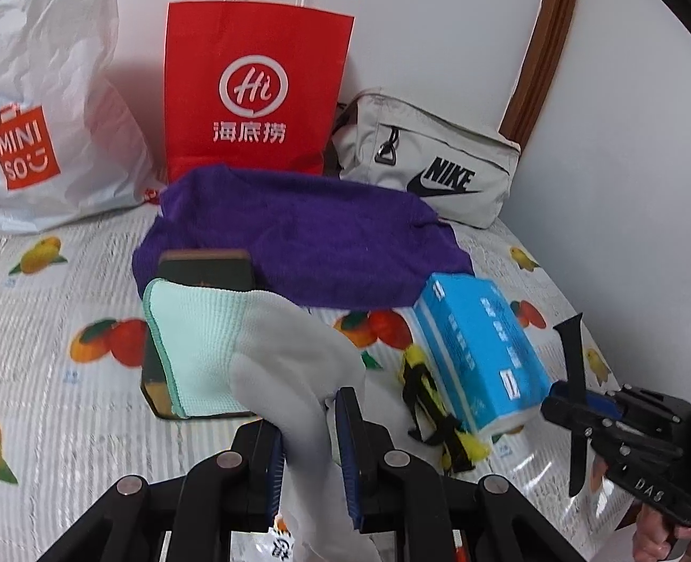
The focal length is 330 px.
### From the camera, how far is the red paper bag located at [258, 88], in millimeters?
349 millimeters

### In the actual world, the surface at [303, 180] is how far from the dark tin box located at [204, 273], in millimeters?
259 millimeters

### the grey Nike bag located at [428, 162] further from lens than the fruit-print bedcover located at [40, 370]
yes

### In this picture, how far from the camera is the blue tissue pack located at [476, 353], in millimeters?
256 millimeters

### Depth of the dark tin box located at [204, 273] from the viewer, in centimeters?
22.8 centimeters

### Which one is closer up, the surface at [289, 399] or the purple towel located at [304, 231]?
the surface at [289, 399]

